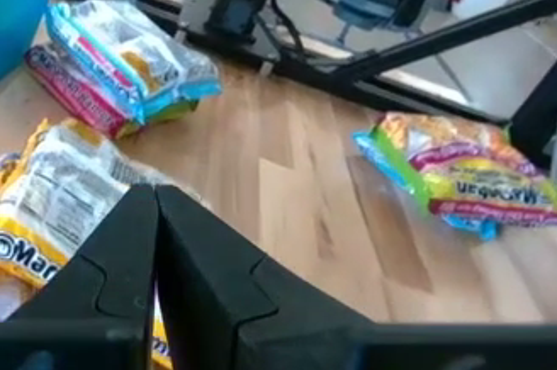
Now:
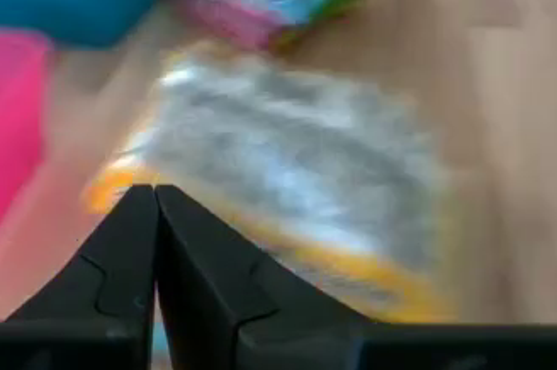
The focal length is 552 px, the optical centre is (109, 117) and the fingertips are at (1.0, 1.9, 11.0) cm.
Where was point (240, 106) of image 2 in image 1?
[100, 182]
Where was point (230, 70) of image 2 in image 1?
[92, 149]
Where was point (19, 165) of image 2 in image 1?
out of view
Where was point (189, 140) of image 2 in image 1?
[54, 202]
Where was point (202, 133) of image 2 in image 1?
[66, 198]
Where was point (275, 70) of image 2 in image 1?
[122, 158]
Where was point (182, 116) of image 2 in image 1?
[51, 180]
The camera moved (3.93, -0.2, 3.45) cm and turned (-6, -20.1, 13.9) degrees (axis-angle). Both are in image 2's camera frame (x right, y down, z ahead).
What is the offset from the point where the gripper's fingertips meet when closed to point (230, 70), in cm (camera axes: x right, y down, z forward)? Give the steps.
Match in image 1: (92, 149)
Lens distortion: small
Without the rotation = (92, 149) rotated by (6, 20.1, -13.9) degrees = (292, 70)
Disparity in x = 292 - 230 = 62 px
Pixels from centre = 292 - 109 = 183 px
Depth = (focal length × move right - pixels from centre × move ahead) / disparity = (552 × 3.93 - 183 × 3.45) / 62 = (2169.36 - 631.35) / 62 = 1538.01 / 62 = 24.8 cm
Right of the camera = (x - centre x) × depth / focal length = (230 - 109) × 24.8 / 552 = 5.4 cm
Down from the camera = (y - centre y) × depth / focal length = (70 - 117) × 24.8 / 552 = -2.1 cm
From the fingertips = (right, down, depth) - fingertips = (5.4, -2.1, 24.8) - (1.0, 1.9, 11.0) = (4.4, -4.0, 13.8) cm
If I closed now, would that point be between the fingertips? no
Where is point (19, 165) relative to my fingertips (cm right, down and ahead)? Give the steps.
Match in image 1: out of view, so can't triangulate
Depth by eye ≈ 29.2 cm
Right of the camera = (x - centre x) × depth / focal length = (19 - 109) × 29.2 / 552 = -4.8 cm
Down from the camera = (y - centre y) × depth / focal length = (165 - 117) × 29.2 / 552 = 2.5 cm
From the fingertips = (right, down, depth) - fingertips = (-4.8, 2.5, 29.2) - (1.0, 1.9, 11.0) = (-5.8, 0.6, 18.2) cm
If I closed now, would that point be between the fingertips? no
